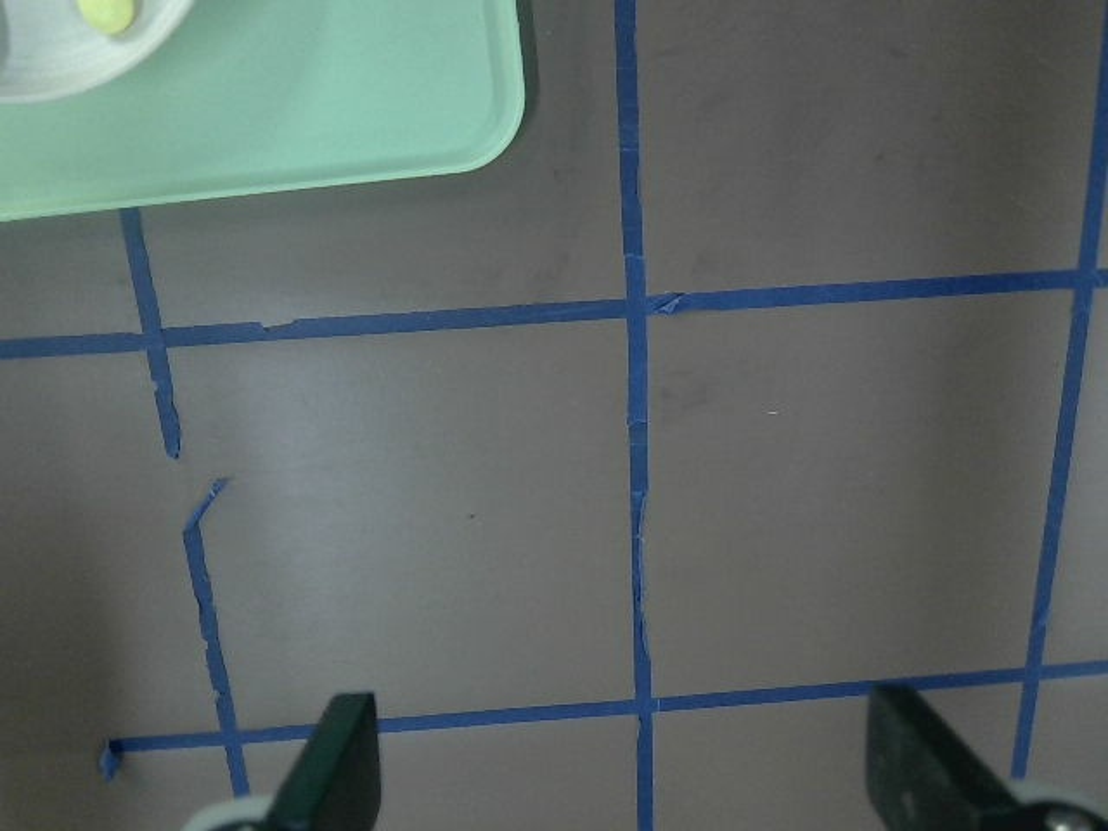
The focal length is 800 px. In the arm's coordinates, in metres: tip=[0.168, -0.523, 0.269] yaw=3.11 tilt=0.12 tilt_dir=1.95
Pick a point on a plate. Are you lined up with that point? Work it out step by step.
Plate: pixel (56, 56)
Spot straight below the gripper: (558, 417)
Gap right in the picture ≈ -0.222 m
Gap up in the picture ≈ 0.178 m
Picture right, in the arm's axes = (cos(yaw), sin(yaw)) = (cos(3.11), sin(3.11)) = (-1.000, 0.032)
Picture up, in the arm's axes = (-sin(yaw), cos(yaw)) = (-0.032, -1.000)
Move = gap right · picture right + gap up · picture up = -0.222 · (-1.000, 0.032) + 0.178 · (-0.032, -1.000) = (0.216, -0.185) m
Target = tip + move = (0.168, -0.523) + (0.216, -0.185) = (0.384, -0.708) m
Length of the move = √(0.216² + (-0.185)²) = 0.284 m
Lined up (within 0.02 m)? 0.284 ≥ 0.02, so no
